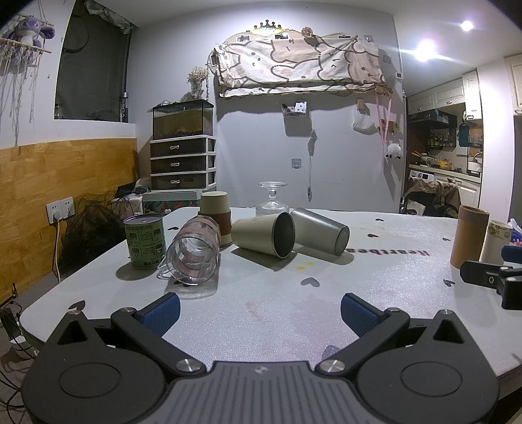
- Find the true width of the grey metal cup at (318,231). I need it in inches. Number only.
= 2.5
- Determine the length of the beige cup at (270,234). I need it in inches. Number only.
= 4.5
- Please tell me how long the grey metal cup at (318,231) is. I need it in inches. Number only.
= 4.2
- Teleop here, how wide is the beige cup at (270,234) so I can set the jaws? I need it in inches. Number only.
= 2.6
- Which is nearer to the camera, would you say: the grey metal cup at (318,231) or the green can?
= green can
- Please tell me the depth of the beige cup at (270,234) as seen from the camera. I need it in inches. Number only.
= 15.5
